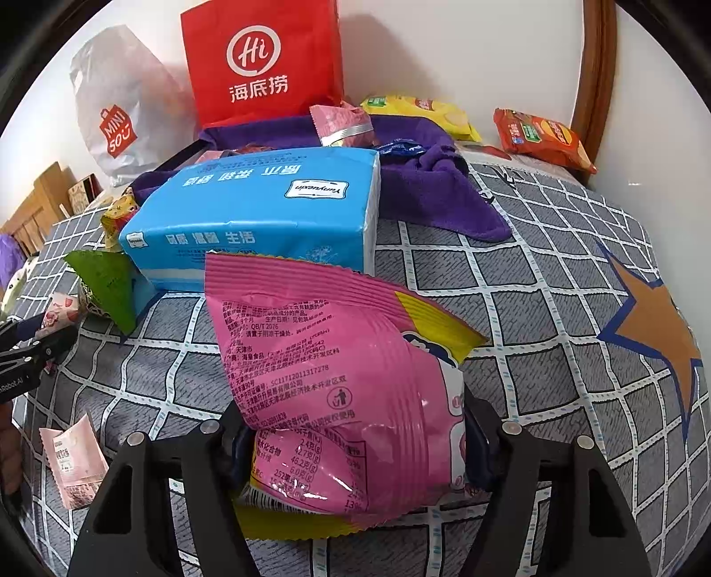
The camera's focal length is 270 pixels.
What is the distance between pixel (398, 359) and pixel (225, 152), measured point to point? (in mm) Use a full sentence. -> The vector from pixel (398, 359) to pixel (225, 152) has a length of 283mm.
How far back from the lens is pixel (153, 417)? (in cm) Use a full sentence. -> The camera sees pixel (153, 417) at a depth of 9.9cm.
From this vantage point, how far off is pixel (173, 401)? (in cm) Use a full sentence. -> From where the picture was taken, pixel (173, 401) is about 10.7cm away.
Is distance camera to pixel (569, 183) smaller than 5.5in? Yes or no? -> no
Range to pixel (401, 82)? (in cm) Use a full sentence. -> From the lens, pixel (401, 82) is about 35.8cm away.
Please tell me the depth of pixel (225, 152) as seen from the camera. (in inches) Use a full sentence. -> The distance between the lens and pixel (225, 152) is 9.2in.
